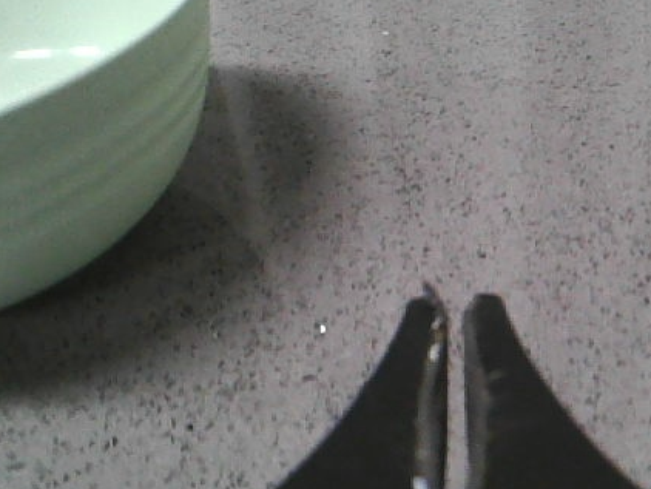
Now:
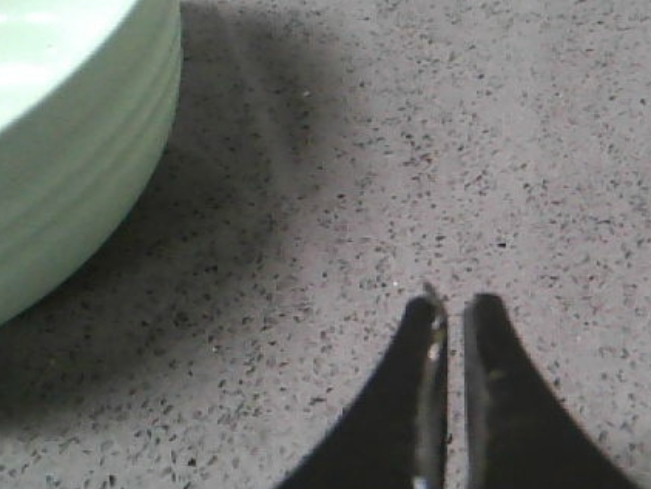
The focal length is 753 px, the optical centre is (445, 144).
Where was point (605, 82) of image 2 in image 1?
[578, 131]
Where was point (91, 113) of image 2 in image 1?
[135, 94]
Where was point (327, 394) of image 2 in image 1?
[318, 373]
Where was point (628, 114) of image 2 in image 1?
[598, 156]
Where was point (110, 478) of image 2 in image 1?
[113, 440]
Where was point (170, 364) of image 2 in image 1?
[174, 347]
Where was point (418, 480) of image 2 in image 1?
on the gripper
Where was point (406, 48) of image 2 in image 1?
[402, 103]
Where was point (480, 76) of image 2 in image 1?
[467, 125]
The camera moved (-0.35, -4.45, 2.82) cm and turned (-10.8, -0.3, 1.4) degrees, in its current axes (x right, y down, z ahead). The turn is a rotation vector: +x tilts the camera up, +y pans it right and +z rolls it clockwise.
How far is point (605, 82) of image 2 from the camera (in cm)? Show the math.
Same point in image 1: (578, 131)
Lens distortion: small
Corrected for the turn = (578, 131) rotated by (10.8, 0.3, -1.4) degrees = (583, -17)
Parallax in y = -17 - 82 = -99 px
Pixels from centre = -17 - 144 = -161 px
Depth = (focal length * move down - pixels from centre * move ahead) / parallax = (753 * (-4.45) - (-161) * 2.82) / (-99) = (-3350.85 - (-454.02)) / (-99) = -2896.83 / (-99) = 29.3 cm
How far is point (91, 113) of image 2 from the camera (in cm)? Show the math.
Same point in image 1: (135, 94)
Lens distortion: small
Corrected for the turn = (135, 94) rotated by (10.8, 0.3, -1.4) degrees = (127, -44)
Parallax in y = -44 - 113 = -157 px
Pixels from centre = -44 - 144 = -188 px
Depth = (focal length * move down - pixels from centre * move ahead) / parallax = (753 * (-4.45) - (-188) * 2.82) / (-157) = (-3350.85 - (-530.16)) / (-157) = -2820.69 / (-157) = 18.0 cm
